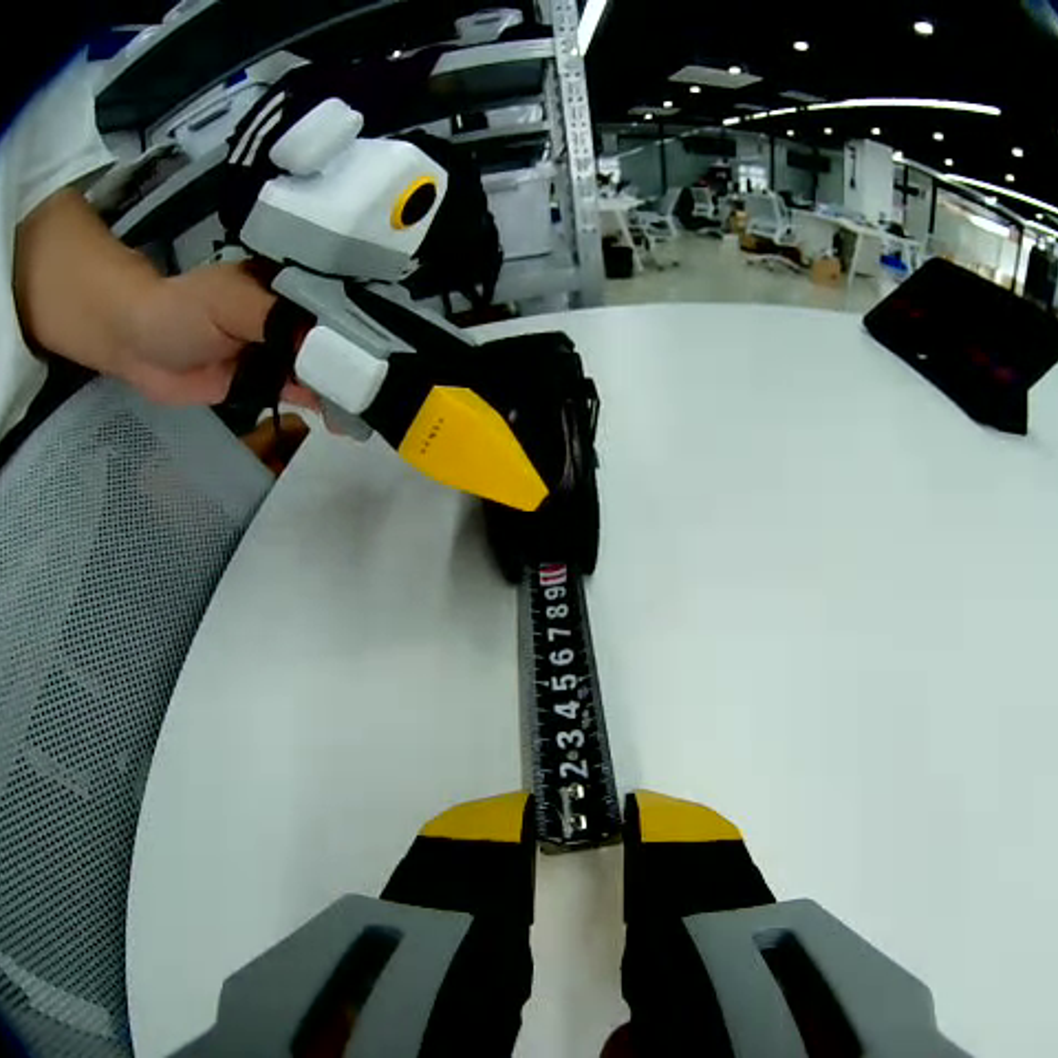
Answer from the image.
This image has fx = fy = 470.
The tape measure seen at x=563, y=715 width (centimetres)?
2.4 cm.
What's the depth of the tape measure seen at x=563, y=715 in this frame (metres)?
0.137 m.
